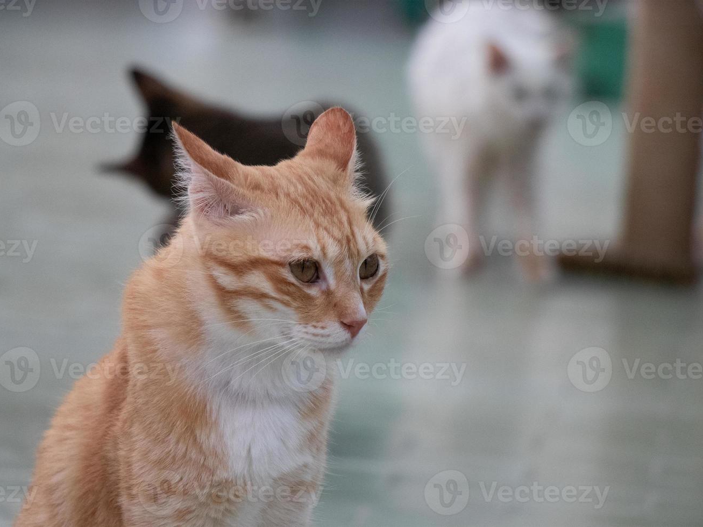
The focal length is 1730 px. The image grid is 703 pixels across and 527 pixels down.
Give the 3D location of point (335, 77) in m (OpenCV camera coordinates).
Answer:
(-0.11, -1.29, 12.01)

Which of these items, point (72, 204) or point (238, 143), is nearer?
point (238, 143)

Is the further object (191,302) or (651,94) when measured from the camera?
(651,94)

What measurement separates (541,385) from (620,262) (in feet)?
6.55

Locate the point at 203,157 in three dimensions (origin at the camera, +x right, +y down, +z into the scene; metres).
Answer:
(-0.17, -0.12, 2.03)

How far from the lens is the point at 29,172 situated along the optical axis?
7.93 meters

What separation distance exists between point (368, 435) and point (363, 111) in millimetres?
5677

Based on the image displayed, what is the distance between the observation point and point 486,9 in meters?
6.89

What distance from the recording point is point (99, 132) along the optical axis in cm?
927

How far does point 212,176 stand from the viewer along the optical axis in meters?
2.02

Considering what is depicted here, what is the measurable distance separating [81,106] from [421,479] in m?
6.10

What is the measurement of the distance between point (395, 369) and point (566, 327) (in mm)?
985

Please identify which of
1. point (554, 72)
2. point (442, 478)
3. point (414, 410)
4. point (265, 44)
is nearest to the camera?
point (442, 478)

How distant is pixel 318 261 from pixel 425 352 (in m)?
2.99

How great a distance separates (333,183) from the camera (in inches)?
91.1

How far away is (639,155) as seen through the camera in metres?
6.57

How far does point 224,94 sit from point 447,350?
17.6ft

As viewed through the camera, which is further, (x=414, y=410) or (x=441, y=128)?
(x=441, y=128)

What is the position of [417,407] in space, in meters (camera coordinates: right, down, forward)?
(0.17, 0.37, 4.47)

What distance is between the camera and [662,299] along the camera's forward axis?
622cm

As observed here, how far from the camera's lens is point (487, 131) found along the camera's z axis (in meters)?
6.52

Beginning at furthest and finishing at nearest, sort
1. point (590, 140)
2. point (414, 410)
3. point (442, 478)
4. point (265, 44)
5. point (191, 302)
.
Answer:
1. point (265, 44)
2. point (590, 140)
3. point (414, 410)
4. point (442, 478)
5. point (191, 302)

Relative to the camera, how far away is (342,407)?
4.36 m
